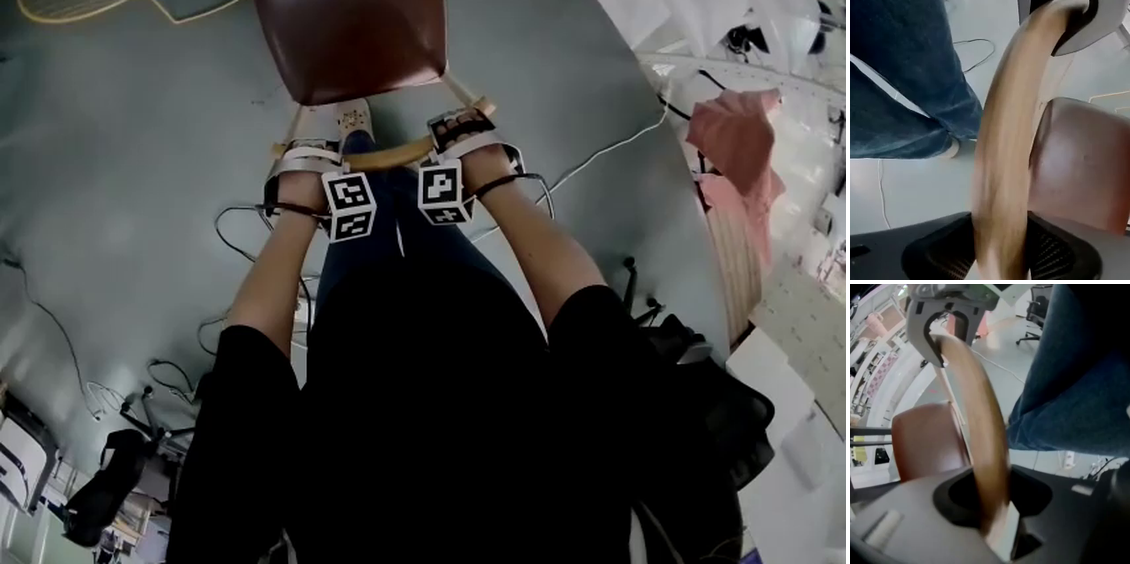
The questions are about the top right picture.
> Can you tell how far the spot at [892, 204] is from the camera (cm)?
58.7 cm.
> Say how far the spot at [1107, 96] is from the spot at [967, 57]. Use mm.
1104 mm.
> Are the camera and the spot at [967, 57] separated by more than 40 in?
No.
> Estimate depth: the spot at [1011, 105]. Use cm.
7.6 cm.
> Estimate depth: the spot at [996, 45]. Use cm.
78.9 cm.
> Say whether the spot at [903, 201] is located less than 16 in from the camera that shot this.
No.
